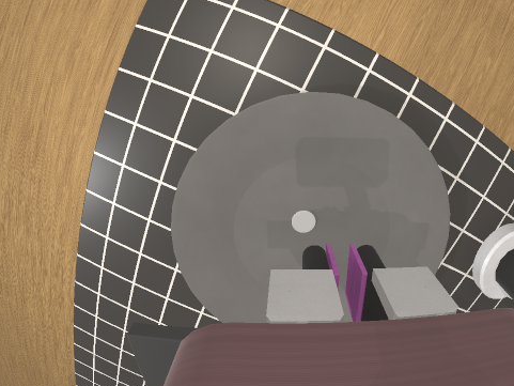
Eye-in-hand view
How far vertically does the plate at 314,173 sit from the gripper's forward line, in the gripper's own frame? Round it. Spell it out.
up: one centimetre
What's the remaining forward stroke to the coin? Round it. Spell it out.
fifteen centimetres
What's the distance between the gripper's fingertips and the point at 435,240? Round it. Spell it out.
nineteen centimetres
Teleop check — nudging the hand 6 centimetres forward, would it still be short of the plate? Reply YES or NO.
YES
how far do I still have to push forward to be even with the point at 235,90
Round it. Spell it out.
fifteen centimetres
